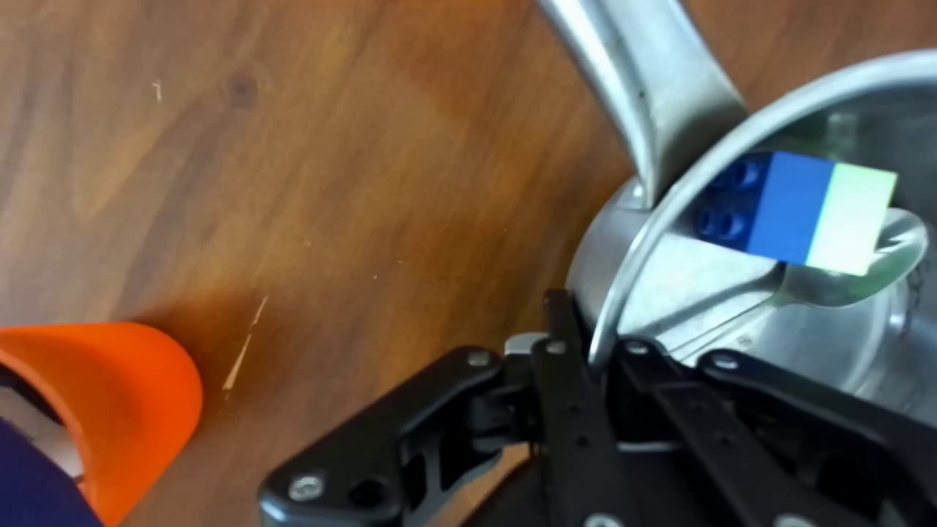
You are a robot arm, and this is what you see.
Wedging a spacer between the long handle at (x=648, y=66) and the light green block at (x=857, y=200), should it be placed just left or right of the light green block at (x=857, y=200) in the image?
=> left
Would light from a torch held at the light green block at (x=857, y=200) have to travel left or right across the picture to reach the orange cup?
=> left
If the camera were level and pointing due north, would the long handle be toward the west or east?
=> east
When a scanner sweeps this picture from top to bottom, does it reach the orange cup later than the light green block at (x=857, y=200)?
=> yes
